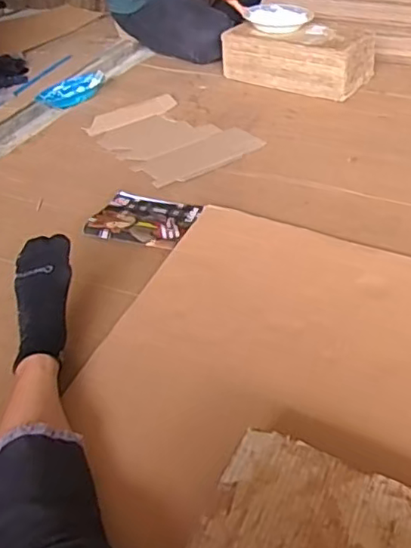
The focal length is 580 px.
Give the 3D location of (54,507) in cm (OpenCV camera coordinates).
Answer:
(-15.4, 23.1, 64.6)

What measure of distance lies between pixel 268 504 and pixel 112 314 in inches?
17.14

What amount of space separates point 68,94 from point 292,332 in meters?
1.065

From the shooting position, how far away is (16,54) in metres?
1.851

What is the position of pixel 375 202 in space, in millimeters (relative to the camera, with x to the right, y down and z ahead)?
(348, -151, 1187)

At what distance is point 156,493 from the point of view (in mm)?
745

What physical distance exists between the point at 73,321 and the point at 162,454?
0.915ft

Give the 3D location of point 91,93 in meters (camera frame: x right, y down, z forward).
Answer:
(-0.333, -0.527, 1.632)

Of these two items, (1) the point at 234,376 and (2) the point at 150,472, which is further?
(1) the point at 234,376

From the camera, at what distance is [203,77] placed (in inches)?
66.59

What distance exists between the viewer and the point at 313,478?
67.5 cm

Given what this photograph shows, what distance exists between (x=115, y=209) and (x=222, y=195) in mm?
224

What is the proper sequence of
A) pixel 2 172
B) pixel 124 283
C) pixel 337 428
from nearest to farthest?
pixel 337 428
pixel 124 283
pixel 2 172

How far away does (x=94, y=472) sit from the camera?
765 mm

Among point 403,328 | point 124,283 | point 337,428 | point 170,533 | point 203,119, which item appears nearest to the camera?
point 170,533

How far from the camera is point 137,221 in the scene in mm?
1153

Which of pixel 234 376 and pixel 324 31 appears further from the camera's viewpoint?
pixel 324 31

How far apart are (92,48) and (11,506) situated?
5.384 ft

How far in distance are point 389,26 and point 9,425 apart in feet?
4.864

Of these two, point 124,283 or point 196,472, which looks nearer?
point 196,472

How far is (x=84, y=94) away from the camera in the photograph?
162.6cm

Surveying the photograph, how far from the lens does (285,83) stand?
5.162 ft

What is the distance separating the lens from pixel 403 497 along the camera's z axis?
65.3 centimetres
